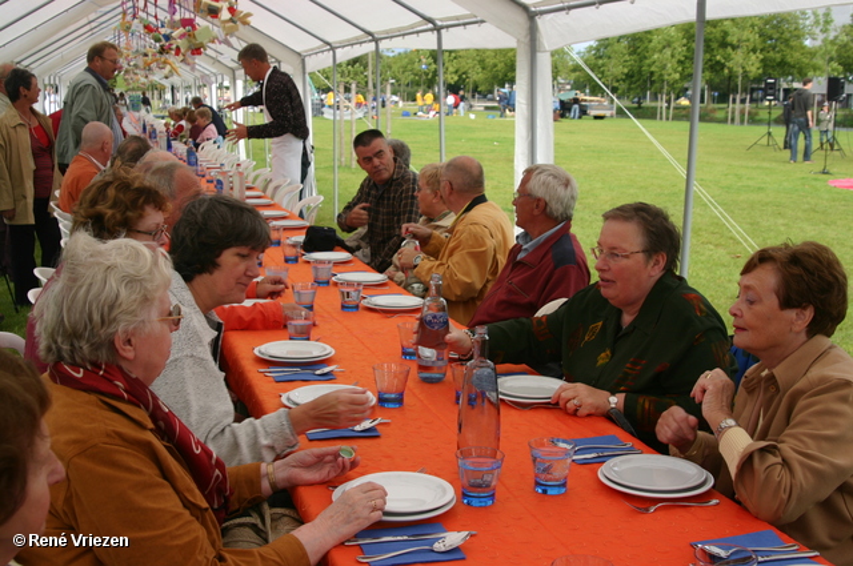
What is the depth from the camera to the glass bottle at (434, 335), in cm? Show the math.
Edge pixels: (435, 273), (430, 383)
Actual size across the line of sight ≈ 36.4 cm
Apparent size = √((435 − 430)² + (383 − 273)²) = 110 px
Focal length ≈ 790 px
Distance from the camera = focal length × actual size ÷ apparent size = 790 × 36.4 ÷ 110 = 261.4 cm
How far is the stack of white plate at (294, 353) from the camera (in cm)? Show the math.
Edge pixels: (253, 352), (335, 352)
Actual size across the line of sight ≈ 29.5 cm
Apparent size = 335 − 253 = 82 px
Distance from the camera = focal length × actual size ÷ apparent size = 790 × 29.5 ÷ 82 = 284.2 cm
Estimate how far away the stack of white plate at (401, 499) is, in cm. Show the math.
Edge pixels: (331, 496), (455, 496)
Actual size across the line of sight ≈ 27.2 cm
Apparent size = 455 − 331 = 124 px
Distance from the camera = focal length × actual size ÷ apparent size = 790 × 27.2 ÷ 124 = 173.3 cm
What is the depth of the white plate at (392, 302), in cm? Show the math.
Edge pixels: (361, 302), (423, 302)
Actual size across the line of sight ≈ 28.0 cm
Apparent size = 423 − 361 = 62 px
Distance from the camera = focal length × actual size ÷ apparent size = 790 × 28.0 ÷ 62 = 356.8 cm
